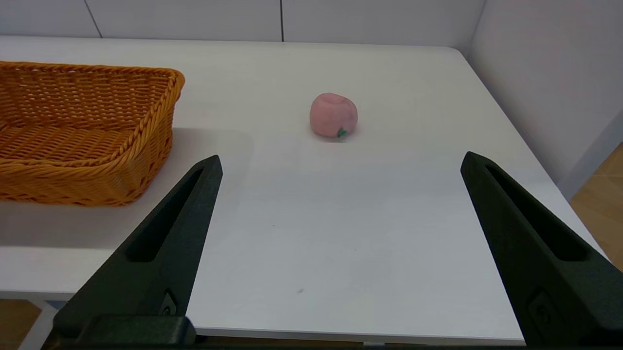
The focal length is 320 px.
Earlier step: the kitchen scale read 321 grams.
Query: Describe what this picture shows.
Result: A gripper with two dark fingers is over a white table that holds a brown woven basket and a round pink object that looks like a fruit.
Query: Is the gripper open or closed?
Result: The gripper is open.
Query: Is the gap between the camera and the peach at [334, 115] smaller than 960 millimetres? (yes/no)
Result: yes
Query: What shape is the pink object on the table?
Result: It is roughly round.
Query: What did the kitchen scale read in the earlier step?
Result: It read 321 grams.
